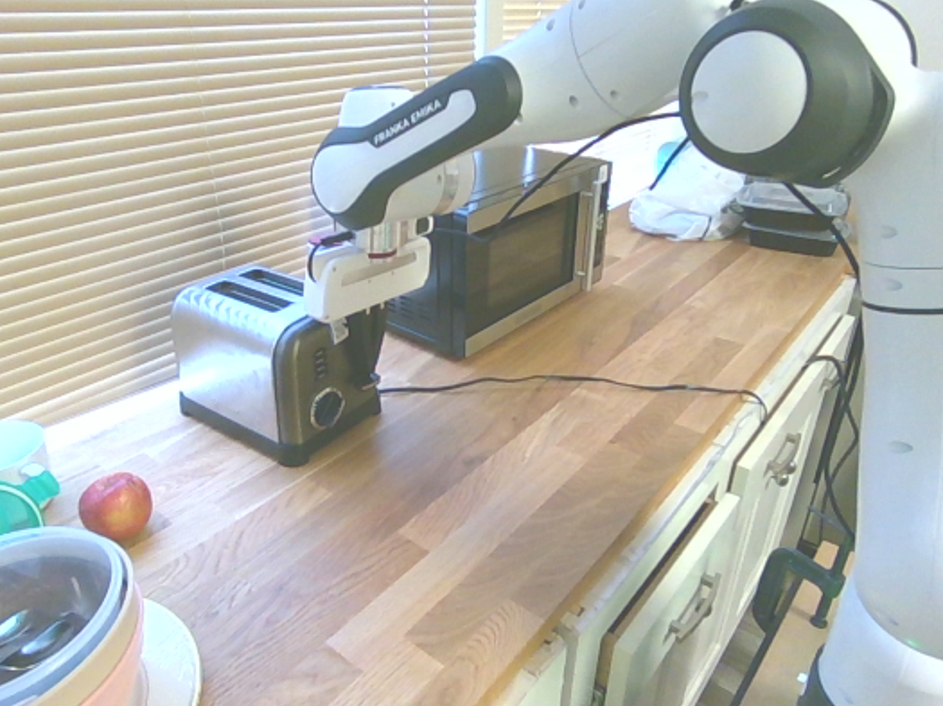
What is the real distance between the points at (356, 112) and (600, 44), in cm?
32.6
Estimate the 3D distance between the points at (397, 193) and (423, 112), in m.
0.095
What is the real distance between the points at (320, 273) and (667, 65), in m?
0.431
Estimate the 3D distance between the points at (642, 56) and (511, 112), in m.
0.108
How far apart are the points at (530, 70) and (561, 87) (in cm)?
2.8
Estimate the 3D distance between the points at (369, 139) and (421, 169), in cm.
6.1
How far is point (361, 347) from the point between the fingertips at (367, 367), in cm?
3.5
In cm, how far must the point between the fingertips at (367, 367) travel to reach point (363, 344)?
4.2
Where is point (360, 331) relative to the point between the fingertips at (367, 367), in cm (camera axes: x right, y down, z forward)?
-0.5, -4.6, -3.6
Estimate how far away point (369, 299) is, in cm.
87.9
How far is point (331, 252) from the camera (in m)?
0.822
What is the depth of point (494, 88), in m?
0.575
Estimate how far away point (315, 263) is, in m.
0.807
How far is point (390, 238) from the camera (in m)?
0.840
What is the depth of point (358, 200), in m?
0.684
